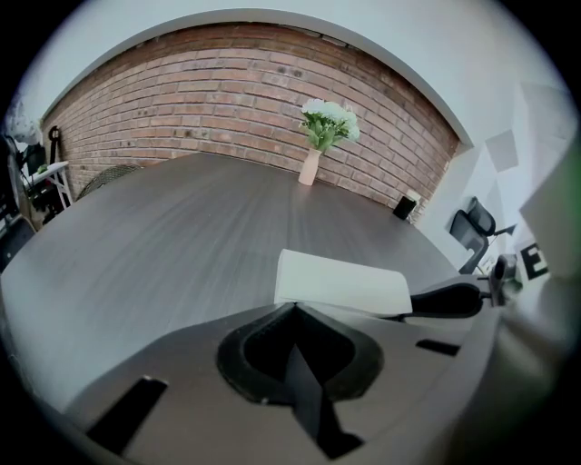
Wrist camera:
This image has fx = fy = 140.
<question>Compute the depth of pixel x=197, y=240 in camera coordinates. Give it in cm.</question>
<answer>14.8 centimeters</answer>
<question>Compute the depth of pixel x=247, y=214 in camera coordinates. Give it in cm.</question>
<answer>22.2 centimeters</answer>
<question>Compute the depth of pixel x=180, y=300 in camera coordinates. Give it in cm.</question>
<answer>9.0 centimeters</answer>
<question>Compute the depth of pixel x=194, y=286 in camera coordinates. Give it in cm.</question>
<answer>10.5 centimeters</answer>
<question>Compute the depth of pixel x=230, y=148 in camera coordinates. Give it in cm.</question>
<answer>55.0 centimeters</answer>
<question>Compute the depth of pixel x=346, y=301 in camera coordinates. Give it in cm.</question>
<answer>11.7 centimeters</answer>
